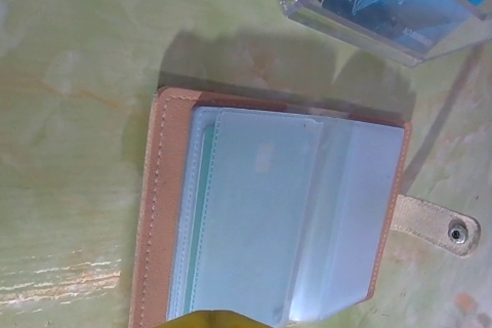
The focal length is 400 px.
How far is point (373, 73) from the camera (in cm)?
19.4
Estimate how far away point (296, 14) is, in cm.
15.2
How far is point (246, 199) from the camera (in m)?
0.146
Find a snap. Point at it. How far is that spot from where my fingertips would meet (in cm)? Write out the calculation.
Where the fingertips would meet: pixel (211, 307), depth ~ 9.5 cm
Snap: pixel (438, 226), depth ~ 21.3 cm
Forward = object depth - fingertip depth = 21.3 - 9.5 = 11.8 cm
Right of the fingertips ~ 12.2 cm
Down from the fingertips ~ -0.6 cm
Total distance = sqrt(forward**2 + right**2 + down**2) = sqrt(11.8**2 + 12.2**2 + (-0.6)**2) = 17.0 cm
